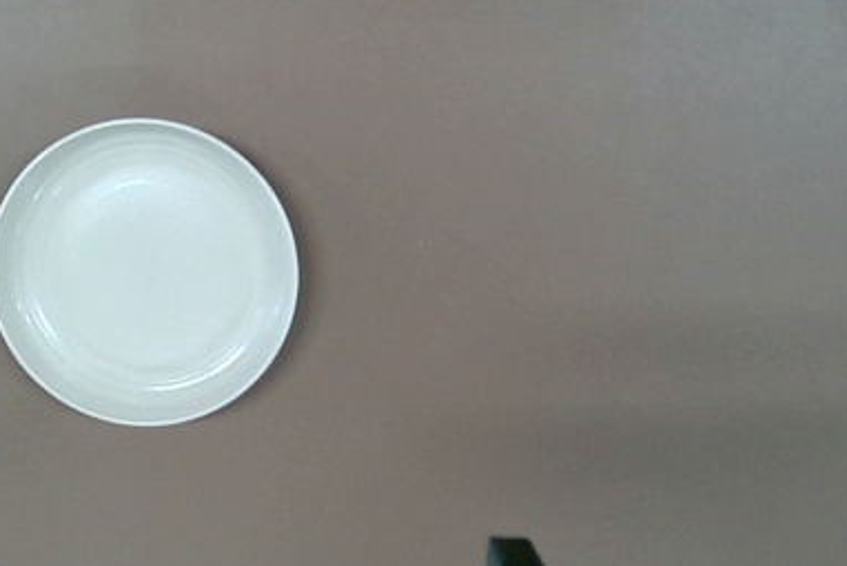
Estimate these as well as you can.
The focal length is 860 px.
Input: How much farther forward along the approach axis is the beige plate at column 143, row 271 than the fingertips?
Output: 406 millimetres
Input: What is the lateral distance, with direction, from the gripper tips to the beige plate?
Output: 88 millimetres to the left
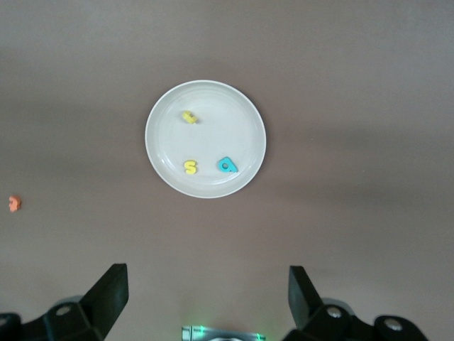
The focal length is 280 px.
Input: How much farther forward along the approach axis is the beige plate at column 213, row 136 than the fingertips?
Output: 313 millimetres
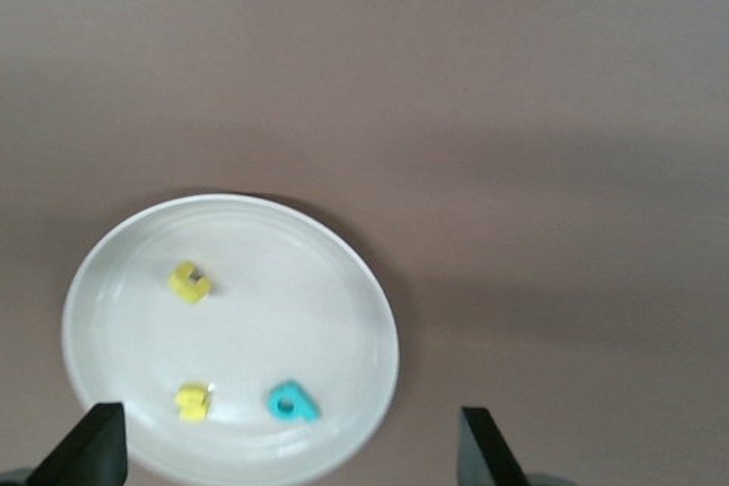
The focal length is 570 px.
Input: How much farther forward along the approach axis is the plate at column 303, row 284 than the fingertips?
Output: 178 millimetres
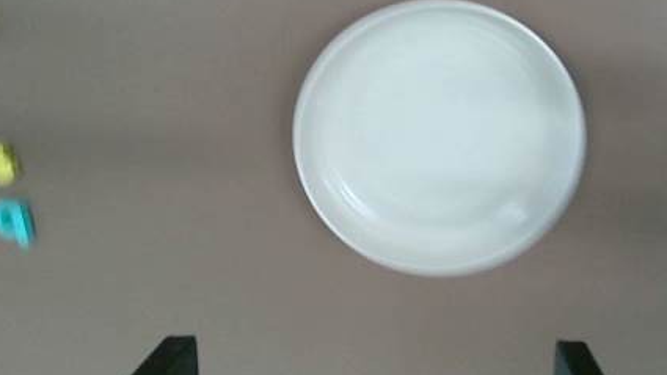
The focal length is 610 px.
Input: How much farther forward along the approach axis is the beige plate at column 440, row 135 than the fingertips?
Output: 278 millimetres
